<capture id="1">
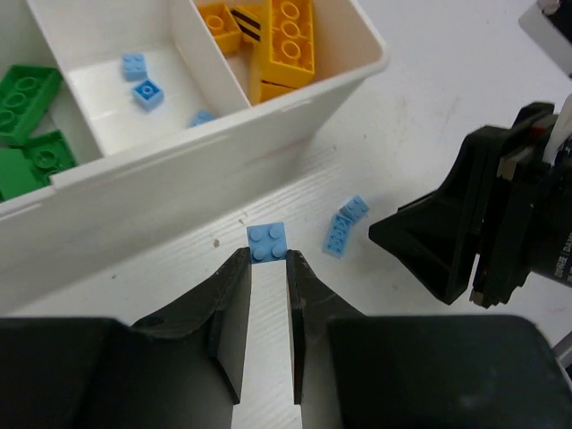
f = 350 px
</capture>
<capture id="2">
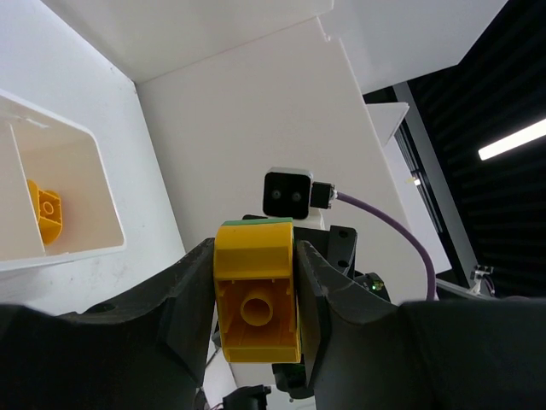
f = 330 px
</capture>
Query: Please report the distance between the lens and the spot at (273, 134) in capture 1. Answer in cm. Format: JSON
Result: {"answer_cm": 23.0}
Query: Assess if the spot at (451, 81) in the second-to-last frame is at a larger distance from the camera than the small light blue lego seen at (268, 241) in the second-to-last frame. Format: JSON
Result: {"answer": true}
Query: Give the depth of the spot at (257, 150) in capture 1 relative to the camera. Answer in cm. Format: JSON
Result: {"answer_cm": 24.9}
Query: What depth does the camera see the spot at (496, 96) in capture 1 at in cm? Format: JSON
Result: {"answer_cm": 36.9}
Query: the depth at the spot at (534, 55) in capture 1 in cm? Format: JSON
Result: {"answer_cm": 40.5}
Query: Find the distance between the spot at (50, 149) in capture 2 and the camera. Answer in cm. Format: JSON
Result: {"answer_cm": 36.0}
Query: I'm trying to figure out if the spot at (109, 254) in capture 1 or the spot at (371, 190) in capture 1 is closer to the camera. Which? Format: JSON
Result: {"answer": "spot at (109, 254) in capture 1"}
